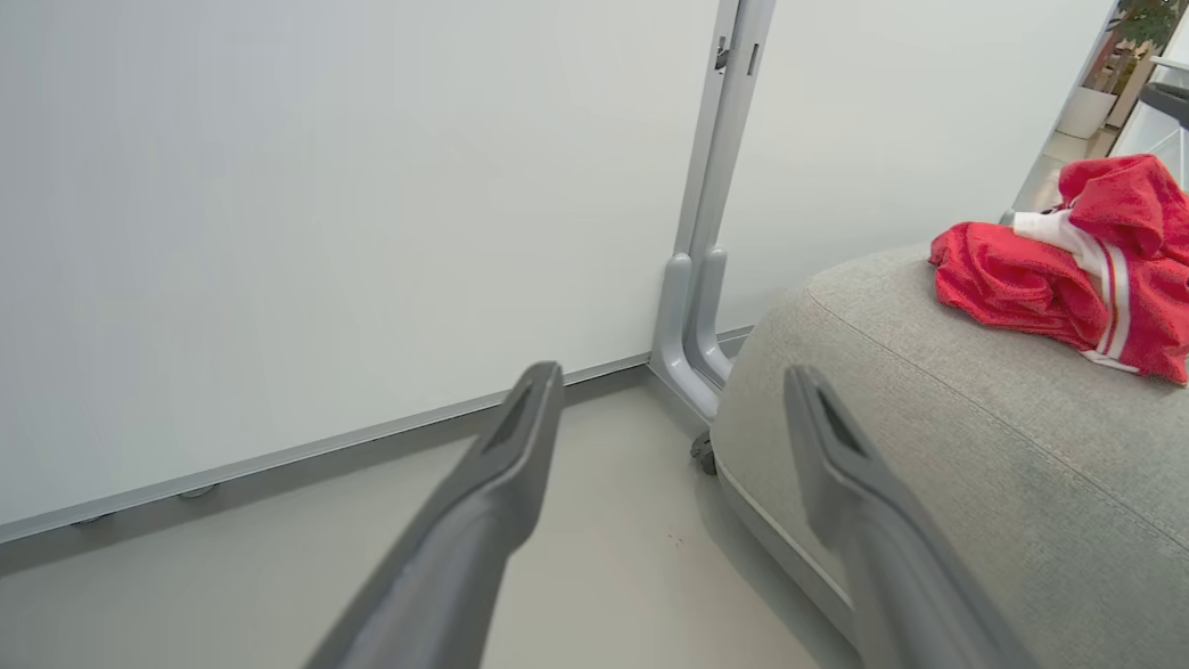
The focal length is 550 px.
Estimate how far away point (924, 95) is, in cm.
86.9
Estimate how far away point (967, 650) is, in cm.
6.1
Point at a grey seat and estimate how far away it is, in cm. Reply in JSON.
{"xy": [1161, 513], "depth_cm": 33.3}
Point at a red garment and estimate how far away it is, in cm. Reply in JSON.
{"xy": [1125, 287], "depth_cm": 38.8}
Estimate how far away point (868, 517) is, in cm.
8.0
